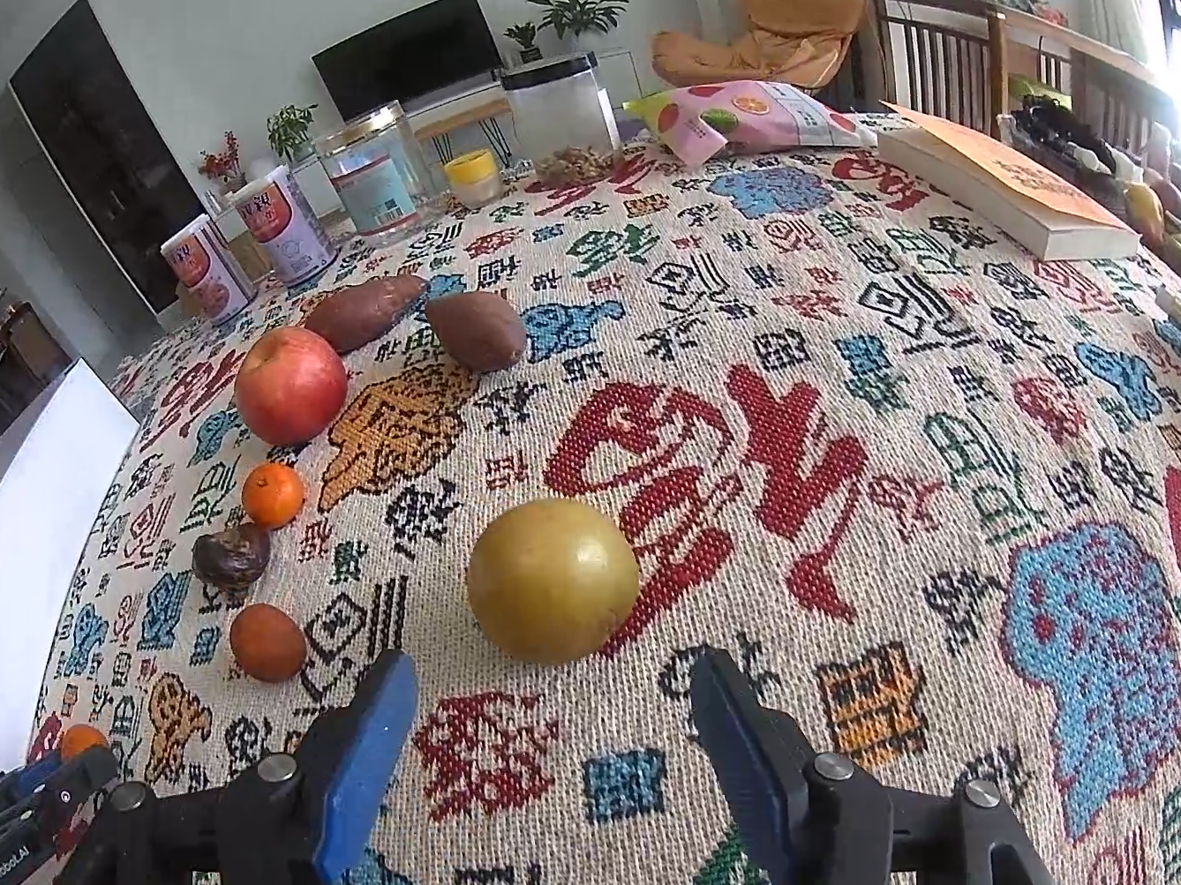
To tow the red apple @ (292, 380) farther from the yellow-green round fruit @ (552, 572), which way should the robot drag it, left or right? -> left
If a person has spotted the red apple, is looking rightward in the picture the right advice for finding the yellow-green round fruit @ (552, 572)? -> yes
When a scanner sweeps this picture from top to bottom, does it reach the red apple earlier than the yellow-green round fruit @ (552, 572)? -> yes
To slide the brown round fruit @ (267, 643) toward the centre of the photo, which side of it should you push on, left or right? -> left
Scanning the photo from top to bottom, which of the red apple or the dark wrinkled fruit @ (229, 559) would you reach first? -> the red apple
Under the convention that brightness falls off with distance from the lens in a depth image, which object shows up more brightly, the yellow-green round fruit @ (552, 572) or the red apple? -> the yellow-green round fruit
